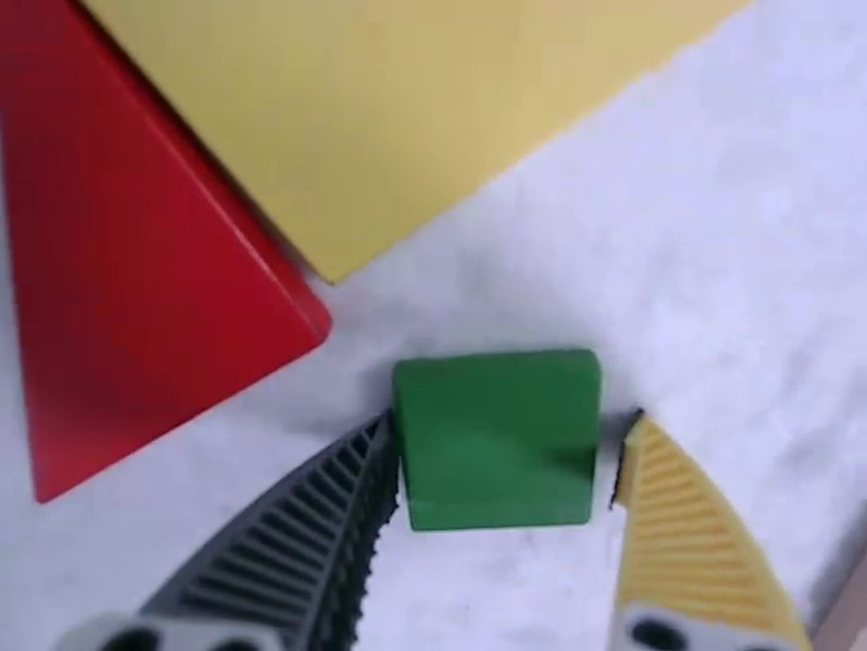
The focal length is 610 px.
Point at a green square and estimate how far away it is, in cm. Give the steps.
Pixel: (496, 437)
Edge pixels: (400, 445), (599, 435)
Size in the image = √((599 - 400)² + (445 - 435)²) = 199 px
Real size ≈ 3.6 cm
Depth = focal length · real size / size in the image = 610 · 3.6 / 199 = 11.0 cm
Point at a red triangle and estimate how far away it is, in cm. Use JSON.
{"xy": [136, 271], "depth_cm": 9.4}
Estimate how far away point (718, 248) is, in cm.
10.1
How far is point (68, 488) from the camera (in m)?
0.114
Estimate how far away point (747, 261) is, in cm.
10.2
